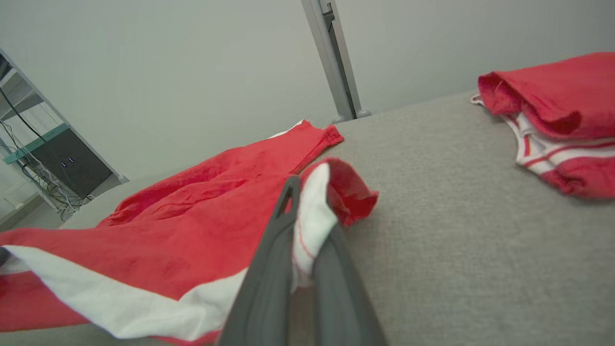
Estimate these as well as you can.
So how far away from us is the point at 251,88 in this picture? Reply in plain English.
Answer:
That's 65.0cm.
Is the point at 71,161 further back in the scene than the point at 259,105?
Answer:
Yep
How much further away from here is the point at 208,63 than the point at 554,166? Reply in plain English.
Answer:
47.9cm farther.
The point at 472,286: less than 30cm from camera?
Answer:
Yep
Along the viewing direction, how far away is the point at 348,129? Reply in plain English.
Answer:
It's roughly 32.4cm from the lens.
